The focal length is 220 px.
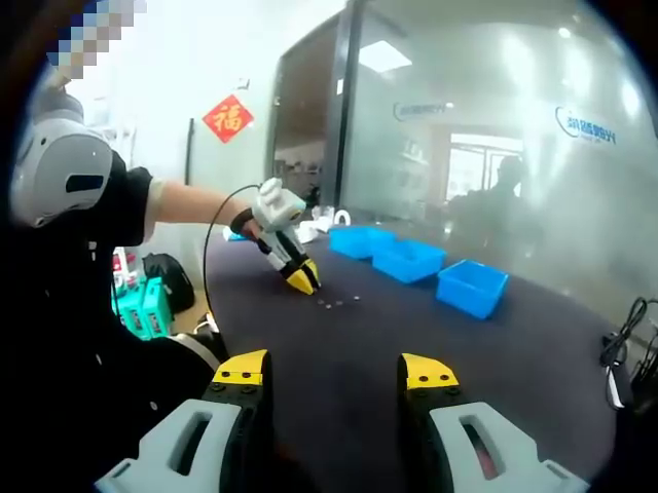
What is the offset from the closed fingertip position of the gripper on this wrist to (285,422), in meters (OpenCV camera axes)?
(-0.059, 0.094, 0.016)

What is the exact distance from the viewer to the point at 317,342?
0.836ft

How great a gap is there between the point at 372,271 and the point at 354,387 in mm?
313

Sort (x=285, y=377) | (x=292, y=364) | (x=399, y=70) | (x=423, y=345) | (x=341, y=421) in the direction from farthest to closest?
(x=399, y=70) > (x=423, y=345) > (x=292, y=364) > (x=285, y=377) > (x=341, y=421)

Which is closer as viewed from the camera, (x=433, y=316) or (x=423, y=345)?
(x=423, y=345)

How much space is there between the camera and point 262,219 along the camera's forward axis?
0.34m

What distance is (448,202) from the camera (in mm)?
670

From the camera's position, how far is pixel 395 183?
32.74 inches

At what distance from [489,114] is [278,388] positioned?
2.760 feet

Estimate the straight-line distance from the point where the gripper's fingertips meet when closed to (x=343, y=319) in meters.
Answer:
0.18

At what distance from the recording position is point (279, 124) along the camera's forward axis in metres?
1.57

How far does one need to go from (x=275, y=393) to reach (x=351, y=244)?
1.431 feet

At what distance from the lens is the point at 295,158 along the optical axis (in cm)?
147.6

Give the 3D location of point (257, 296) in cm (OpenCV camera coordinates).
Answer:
(-13.9, 7.4, 34.7)

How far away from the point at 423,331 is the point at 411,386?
0.774 feet

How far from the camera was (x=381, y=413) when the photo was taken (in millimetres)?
159

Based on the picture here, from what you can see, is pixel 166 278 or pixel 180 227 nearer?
pixel 166 278

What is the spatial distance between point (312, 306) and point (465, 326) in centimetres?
24.8

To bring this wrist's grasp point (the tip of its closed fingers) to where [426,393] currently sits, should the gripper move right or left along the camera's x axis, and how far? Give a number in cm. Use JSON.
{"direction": "right", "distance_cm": 2.3}

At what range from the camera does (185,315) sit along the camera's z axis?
49.75 inches

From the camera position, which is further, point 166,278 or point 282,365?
point 166,278

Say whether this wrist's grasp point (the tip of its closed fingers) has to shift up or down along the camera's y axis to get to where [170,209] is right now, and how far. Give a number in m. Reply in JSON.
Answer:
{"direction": "up", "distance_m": 0.136}

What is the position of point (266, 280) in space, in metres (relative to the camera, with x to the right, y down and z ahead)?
(-0.140, 0.054, 0.403)

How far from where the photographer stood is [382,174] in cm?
87.0

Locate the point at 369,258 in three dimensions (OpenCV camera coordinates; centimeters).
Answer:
(7.9, 1.4, 56.8)

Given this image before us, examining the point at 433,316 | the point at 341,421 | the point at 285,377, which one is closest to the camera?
the point at 341,421

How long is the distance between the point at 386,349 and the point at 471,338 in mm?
137
